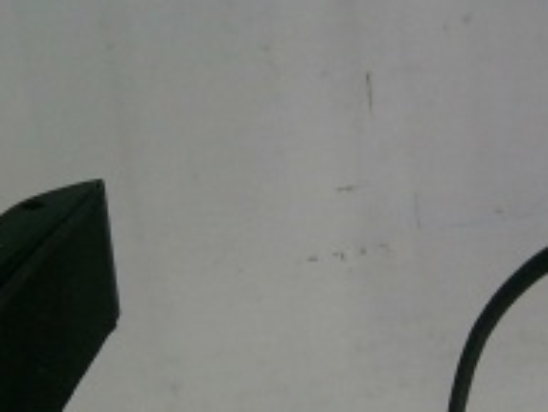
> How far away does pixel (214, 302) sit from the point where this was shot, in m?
Roughly 0.261 m from the viewpoint.
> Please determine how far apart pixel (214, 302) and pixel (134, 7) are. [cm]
That's roughly 12.0 cm.
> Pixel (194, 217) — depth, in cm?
25.2 cm from the camera.
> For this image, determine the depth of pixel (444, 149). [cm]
Somewhere near 23.6 cm.
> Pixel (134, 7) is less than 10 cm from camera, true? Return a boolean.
false
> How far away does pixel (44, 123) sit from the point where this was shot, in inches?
9.7 in from the camera.
